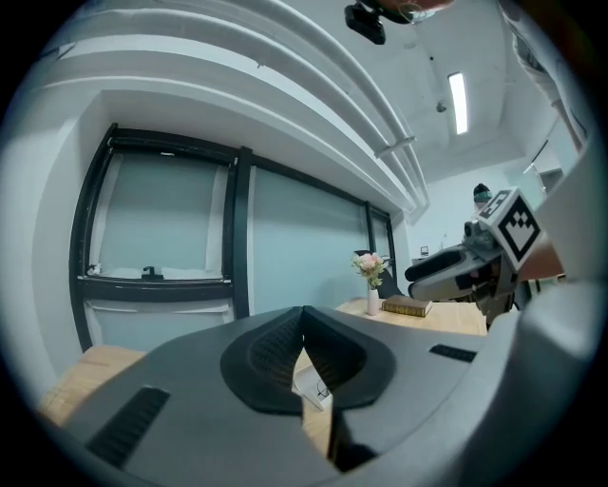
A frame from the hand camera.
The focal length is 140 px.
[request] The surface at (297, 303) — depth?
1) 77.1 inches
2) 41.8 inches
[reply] 2
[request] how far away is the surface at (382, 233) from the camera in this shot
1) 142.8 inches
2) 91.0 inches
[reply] 2
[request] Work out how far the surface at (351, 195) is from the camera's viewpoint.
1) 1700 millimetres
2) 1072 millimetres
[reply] 1
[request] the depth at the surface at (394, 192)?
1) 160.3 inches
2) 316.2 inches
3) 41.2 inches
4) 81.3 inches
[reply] 4
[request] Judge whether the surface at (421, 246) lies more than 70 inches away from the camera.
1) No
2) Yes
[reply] 2
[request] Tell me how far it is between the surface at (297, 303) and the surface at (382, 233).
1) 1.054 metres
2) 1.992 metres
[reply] 2
